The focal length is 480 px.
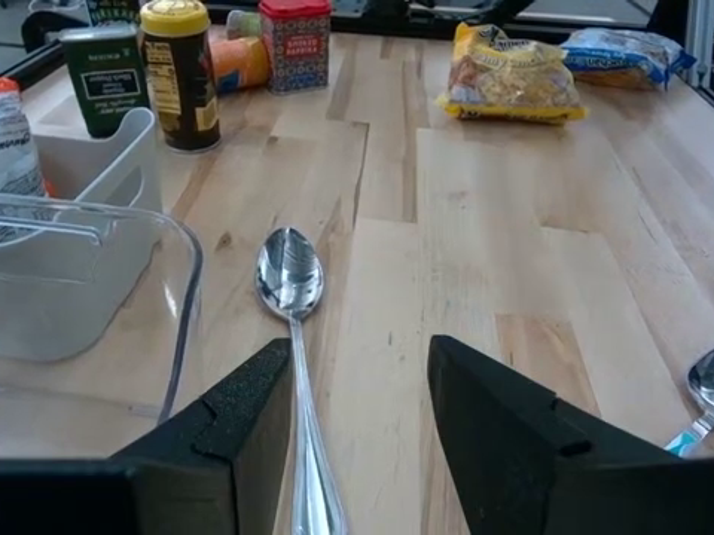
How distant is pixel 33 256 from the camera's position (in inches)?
7.42

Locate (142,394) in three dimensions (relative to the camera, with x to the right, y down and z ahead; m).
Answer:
(-0.104, 0.061, 0.223)

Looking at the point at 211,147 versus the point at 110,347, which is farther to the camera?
the point at 211,147

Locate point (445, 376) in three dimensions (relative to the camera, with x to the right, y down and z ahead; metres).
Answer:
(0.017, 0.021, 0.095)

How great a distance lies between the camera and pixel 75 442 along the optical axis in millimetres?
203

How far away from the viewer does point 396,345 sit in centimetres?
26.0

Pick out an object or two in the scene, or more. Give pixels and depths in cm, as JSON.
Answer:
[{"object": "spoon", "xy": [290, 283], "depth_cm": 26.9}]

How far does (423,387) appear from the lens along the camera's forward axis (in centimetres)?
24.2

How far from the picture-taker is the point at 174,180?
36.5cm

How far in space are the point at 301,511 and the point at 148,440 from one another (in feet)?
0.492

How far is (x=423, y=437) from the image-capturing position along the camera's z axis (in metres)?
0.221

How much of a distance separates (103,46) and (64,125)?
0.324ft

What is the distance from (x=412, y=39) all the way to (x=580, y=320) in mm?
506

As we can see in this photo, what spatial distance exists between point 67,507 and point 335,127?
441 mm

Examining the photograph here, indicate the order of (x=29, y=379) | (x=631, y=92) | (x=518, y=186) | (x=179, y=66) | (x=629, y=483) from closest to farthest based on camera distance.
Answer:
(x=629, y=483) < (x=29, y=379) < (x=179, y=66) < (x=518, y=186) < (x=631, y=92)

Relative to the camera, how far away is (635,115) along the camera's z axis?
0.511m

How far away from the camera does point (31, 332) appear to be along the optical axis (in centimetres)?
22.3

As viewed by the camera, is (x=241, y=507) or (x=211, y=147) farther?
(x=211, y=147)
